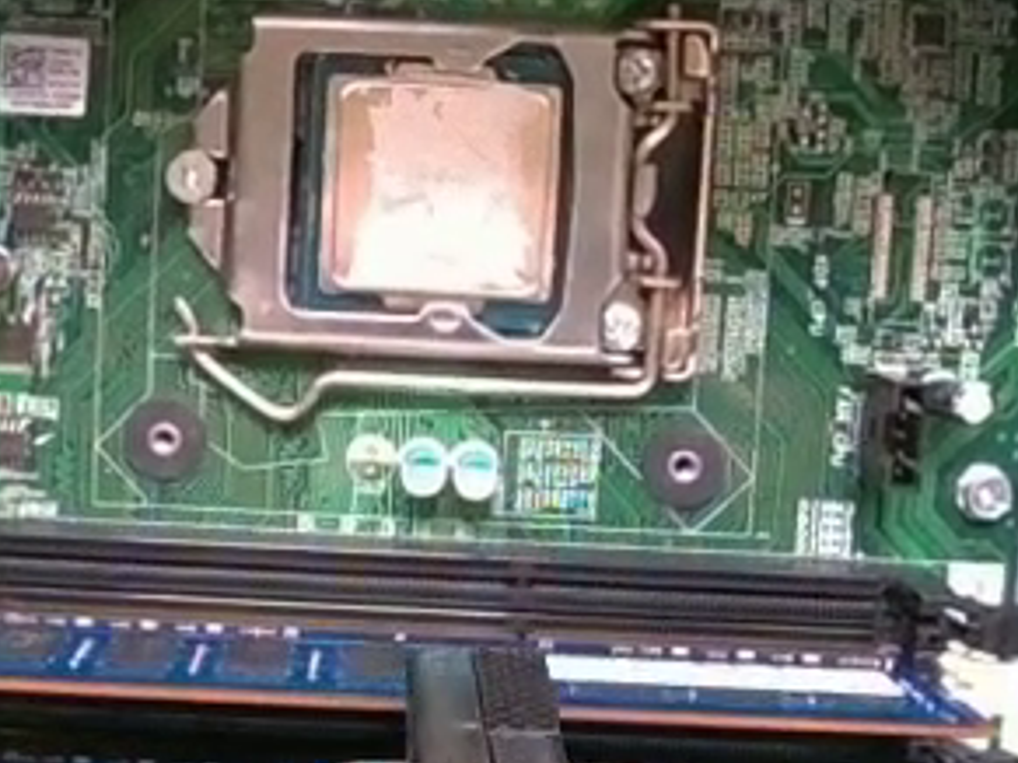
Length of the CPU socket? A rough figure will do. Say it as you would aloud.
=> three inches
Width of the CPU socket please. A rough figure will do. Say it as you would aloud.
=> two inches
